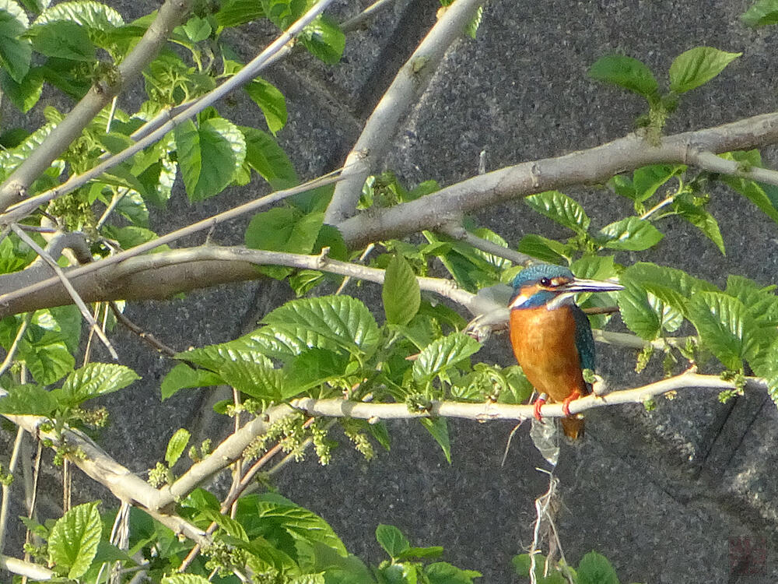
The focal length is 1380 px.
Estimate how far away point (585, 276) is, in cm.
93.7
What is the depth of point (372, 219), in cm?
92.9
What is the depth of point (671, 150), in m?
0.938
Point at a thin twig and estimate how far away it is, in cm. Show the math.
Location: (67, 287)
Opposite edges: (15, 223), (118, 359)
Size in the image = sqrt((118 - 15)**2 + (359 - 223)**2) = 171 px
Actual size ~ 9.2 cm
Distance from the camera = focal length * actual size / size in the image = 1380 * 9.2 / 171 = 74.2 cm
